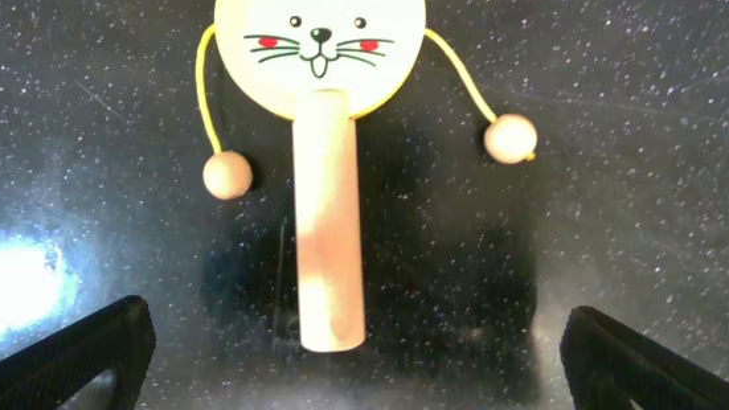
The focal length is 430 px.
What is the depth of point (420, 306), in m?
0.109
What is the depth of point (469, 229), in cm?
10.9
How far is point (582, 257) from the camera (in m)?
0.108
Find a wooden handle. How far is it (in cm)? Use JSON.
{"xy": [331, 311], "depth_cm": 9.1}
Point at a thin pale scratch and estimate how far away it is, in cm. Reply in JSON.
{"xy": [87, 91], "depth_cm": 11.0}
